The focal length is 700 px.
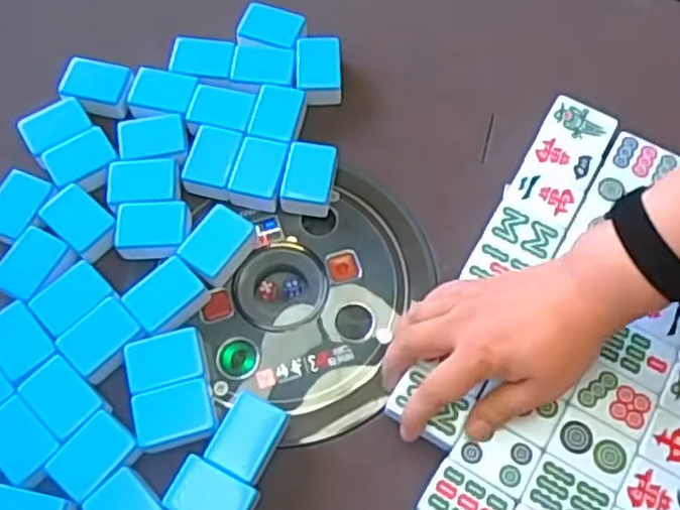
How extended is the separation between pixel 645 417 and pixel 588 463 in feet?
0.168

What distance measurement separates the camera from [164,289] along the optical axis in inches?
20.18

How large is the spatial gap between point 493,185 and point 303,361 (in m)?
0.212

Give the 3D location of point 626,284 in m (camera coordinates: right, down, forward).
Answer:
(0.167, 0.017, 0.412)

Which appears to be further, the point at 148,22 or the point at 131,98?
the point at 148,22

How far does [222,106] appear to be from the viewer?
0.572 meters

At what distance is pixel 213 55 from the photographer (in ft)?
1.938

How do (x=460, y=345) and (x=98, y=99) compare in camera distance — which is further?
(x=98, y=99)

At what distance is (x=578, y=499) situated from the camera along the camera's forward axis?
45.3cm

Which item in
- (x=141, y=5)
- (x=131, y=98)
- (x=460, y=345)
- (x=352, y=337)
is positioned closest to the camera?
(x=460, y=345)

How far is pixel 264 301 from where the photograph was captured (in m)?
0.539

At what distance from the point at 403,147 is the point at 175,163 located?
188 millimetres

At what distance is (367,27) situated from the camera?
90.0 cm

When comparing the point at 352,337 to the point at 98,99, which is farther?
the point at 98,99

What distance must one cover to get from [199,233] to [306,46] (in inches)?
7.50

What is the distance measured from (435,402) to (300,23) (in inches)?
13.56

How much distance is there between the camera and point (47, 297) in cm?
51.0

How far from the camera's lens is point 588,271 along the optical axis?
42.0 cm

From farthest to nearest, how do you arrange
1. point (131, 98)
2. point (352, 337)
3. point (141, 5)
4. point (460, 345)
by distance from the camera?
1. point (141, 5)
2. point (131, 98)
3. point (352, 337)
4. point (460, 345)

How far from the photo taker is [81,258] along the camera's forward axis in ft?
1.718

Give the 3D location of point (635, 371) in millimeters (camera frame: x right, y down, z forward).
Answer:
(204, 81, 487)

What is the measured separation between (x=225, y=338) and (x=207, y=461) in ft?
0.316

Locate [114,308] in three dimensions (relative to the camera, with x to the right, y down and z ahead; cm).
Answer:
(-16.2, 3.9, 50.6)
